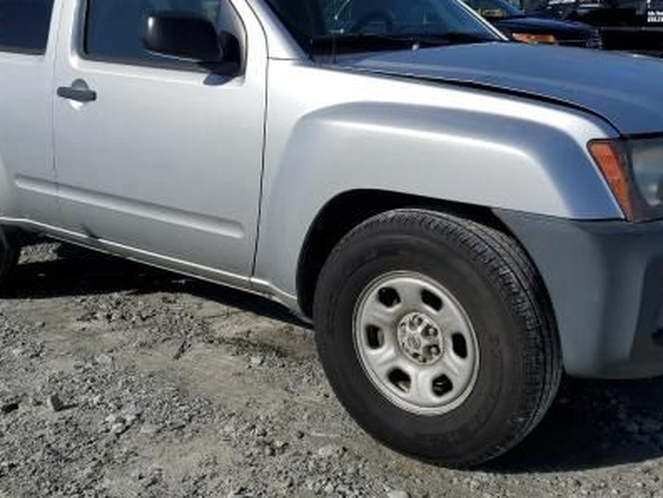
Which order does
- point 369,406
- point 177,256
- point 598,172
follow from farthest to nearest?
point 177,256 > point 369,406 > point 598,172

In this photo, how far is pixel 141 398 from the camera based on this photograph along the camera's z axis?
3.78m

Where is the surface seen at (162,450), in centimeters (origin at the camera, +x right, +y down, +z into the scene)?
(-59, 70, 335)

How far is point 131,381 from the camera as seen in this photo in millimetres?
3940

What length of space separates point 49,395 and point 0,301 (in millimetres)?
1356

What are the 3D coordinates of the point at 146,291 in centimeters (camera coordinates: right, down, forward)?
(-100, 23, 513)

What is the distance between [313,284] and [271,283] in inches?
6.6

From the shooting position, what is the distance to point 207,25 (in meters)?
3.47

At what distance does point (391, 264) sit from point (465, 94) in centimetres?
60

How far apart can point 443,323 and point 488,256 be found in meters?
0.31

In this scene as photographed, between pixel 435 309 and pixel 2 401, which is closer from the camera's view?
pixel 435 309

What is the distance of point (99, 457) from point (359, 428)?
931mm

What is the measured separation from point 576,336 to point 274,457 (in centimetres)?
112

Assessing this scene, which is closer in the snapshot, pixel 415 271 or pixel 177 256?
pixel 415 271

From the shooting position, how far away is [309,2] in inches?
151

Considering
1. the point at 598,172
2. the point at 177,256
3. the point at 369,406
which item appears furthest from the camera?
the point at 177,256

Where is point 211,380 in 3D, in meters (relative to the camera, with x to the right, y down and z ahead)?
(-0.50, 0.54, 3.96)

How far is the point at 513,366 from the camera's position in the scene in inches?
116

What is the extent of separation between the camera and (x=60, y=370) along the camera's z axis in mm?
4058

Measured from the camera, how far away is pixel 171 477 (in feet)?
10.4

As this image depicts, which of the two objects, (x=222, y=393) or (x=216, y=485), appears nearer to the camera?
(x=216, y=485)

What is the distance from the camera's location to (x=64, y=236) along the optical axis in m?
4.47

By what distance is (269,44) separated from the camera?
351 centimetres
